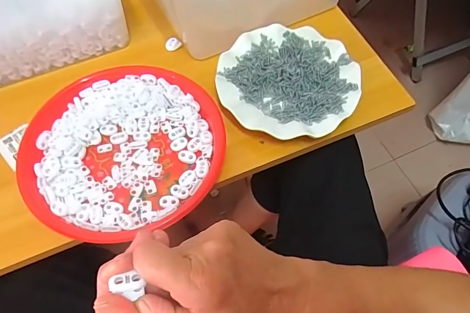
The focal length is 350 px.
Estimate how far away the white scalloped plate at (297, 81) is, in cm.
46.0
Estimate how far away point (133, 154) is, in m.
0.417
